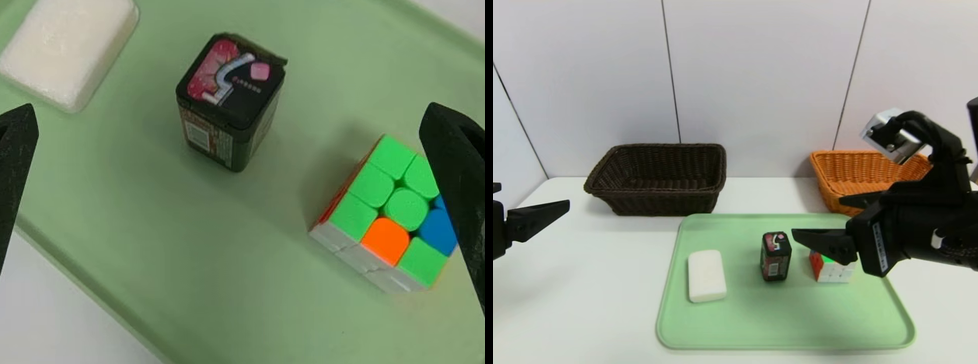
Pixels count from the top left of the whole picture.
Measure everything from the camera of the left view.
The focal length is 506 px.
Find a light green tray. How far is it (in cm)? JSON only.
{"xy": [187, 294], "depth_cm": 29.0}
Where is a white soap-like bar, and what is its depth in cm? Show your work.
Position in the image: (68, 39)
Endpoints: (29, 12), (111, 66)
Size in the image = √((111 - 29)² + (66 - 12)²) = 98 px
Actual size ≈ 6.3 cm
Depth = focal length × actual size / size in the image = 506 × 6.3 / 98 = 32.5 cm
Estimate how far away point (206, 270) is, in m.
0.294
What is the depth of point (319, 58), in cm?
33.2
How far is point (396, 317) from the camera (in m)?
0.279
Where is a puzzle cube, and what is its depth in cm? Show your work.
Position in the image: (389, 212)
Endpoints: (345, 182), (449, 256)
Size in the image = √((449 - 345)² + (256 - 182)²) = 128 px
Actual size ≈ 5.8 cm
Depth = focal length × actual size / size in the image = 506 × 5.8 / 128 = 22.9 cm
